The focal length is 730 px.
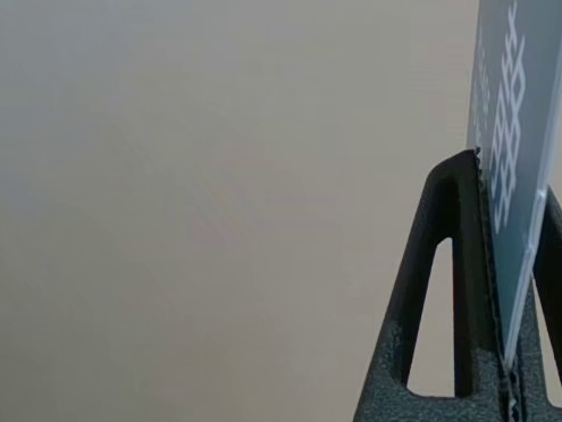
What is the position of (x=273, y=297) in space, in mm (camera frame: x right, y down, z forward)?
(-4, 73, 628)

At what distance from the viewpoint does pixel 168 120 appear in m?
0.58

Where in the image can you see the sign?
(530, 66)

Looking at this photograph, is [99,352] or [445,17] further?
[99,352]

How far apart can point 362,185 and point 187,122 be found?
141mm

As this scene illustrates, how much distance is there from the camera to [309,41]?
0.53 meters

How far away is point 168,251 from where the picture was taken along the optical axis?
24.56 inches

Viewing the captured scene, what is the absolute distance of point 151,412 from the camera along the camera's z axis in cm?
69.8

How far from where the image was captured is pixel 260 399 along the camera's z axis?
676 mm

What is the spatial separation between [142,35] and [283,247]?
193mm

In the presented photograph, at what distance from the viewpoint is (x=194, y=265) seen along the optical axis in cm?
62.6

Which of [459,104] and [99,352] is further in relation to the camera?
[99,352]

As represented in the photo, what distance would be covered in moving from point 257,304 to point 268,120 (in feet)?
0.54

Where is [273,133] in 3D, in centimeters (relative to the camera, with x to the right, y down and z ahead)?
(-0.4, -5.9, 56.7)

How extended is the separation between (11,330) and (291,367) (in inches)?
9.55

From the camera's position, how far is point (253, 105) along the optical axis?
0.56 metres

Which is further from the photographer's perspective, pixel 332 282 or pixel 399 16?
pixel 332 282

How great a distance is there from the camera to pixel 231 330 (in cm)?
64.8
